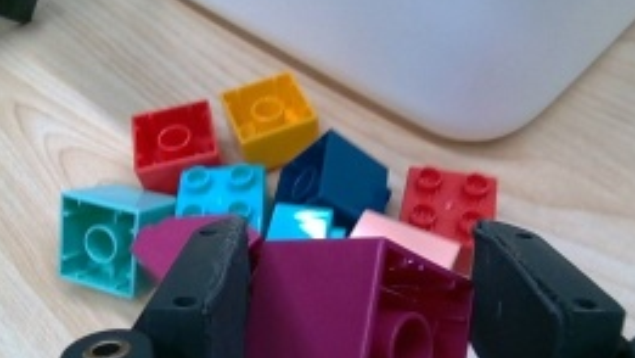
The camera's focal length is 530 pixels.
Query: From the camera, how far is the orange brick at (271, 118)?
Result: 20.8 cm
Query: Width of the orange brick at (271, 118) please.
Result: 3.4 cm
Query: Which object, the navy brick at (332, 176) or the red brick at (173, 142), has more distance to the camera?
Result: the red brick
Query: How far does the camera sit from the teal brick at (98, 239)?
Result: 18.7 cm
